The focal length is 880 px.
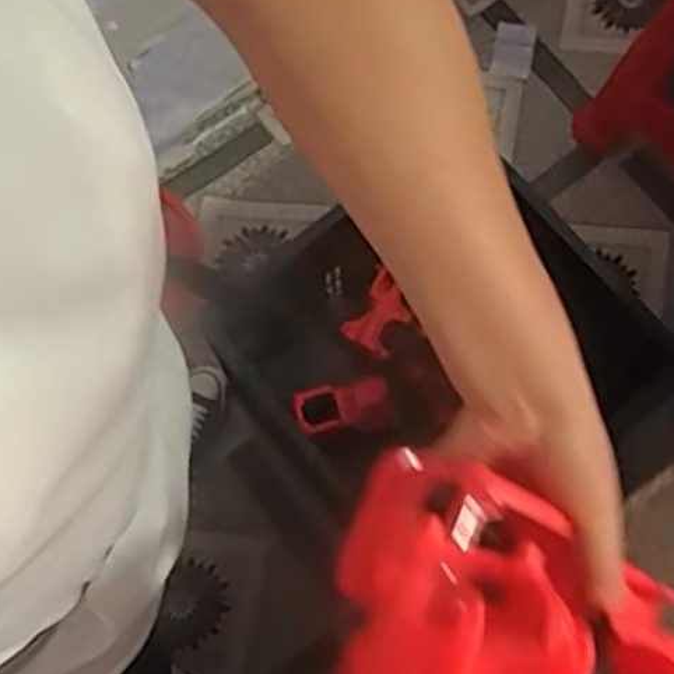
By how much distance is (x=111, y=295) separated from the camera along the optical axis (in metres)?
0.247

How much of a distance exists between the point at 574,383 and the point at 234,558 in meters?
1.069

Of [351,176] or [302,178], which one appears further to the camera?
[302,178]

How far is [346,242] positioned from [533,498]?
1.068 m

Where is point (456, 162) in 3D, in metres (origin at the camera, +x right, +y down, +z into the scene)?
(0.047, -0.067, 0.350)

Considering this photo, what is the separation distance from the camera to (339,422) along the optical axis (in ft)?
4.255

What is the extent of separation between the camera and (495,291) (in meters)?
0.370

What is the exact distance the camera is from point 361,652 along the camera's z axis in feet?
1.123

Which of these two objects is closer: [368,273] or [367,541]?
[367,541]

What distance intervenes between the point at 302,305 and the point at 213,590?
1.555ft

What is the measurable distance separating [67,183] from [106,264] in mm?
27

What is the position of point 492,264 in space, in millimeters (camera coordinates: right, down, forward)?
(64, -29, 368)

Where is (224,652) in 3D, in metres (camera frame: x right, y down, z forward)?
(-0.173, 0.485, 1.322)

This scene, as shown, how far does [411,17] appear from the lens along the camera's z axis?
330 mm

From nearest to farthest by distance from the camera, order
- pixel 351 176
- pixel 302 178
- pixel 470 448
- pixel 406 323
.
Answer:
pixel 351 176
pixel 470 448
pixel 406 323
pixel 302 178

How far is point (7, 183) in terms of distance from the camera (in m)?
0.205

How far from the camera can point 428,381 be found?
1320mm

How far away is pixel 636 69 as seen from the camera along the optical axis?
57.44 inches

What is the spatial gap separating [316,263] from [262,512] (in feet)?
1.353

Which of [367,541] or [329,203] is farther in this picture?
[329,203]

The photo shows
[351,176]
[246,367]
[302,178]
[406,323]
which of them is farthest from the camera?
[302,178]

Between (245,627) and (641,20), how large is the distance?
51.93 inches

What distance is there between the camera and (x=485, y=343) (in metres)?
0.378
